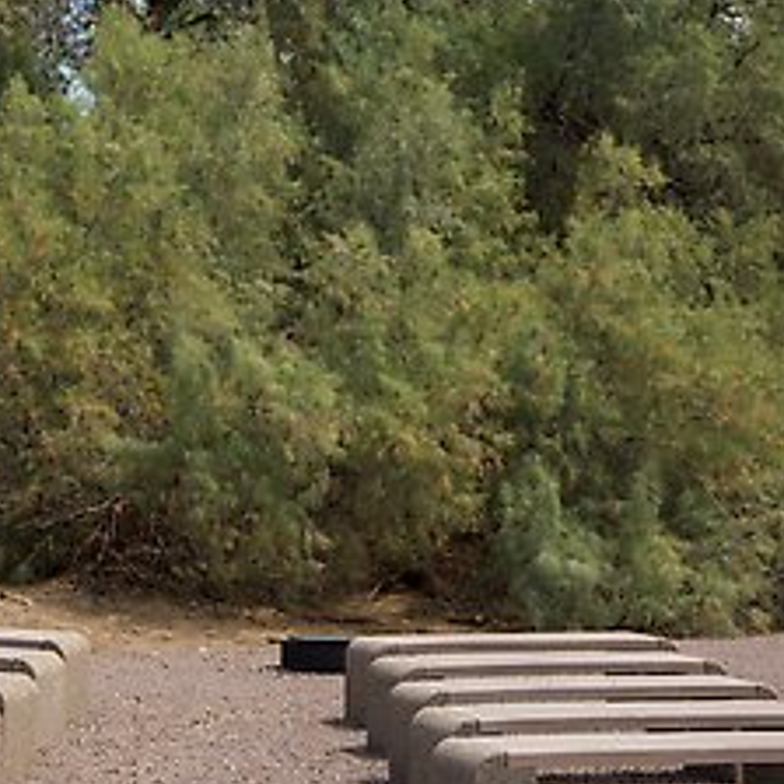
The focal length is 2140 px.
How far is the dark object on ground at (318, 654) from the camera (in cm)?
981.2
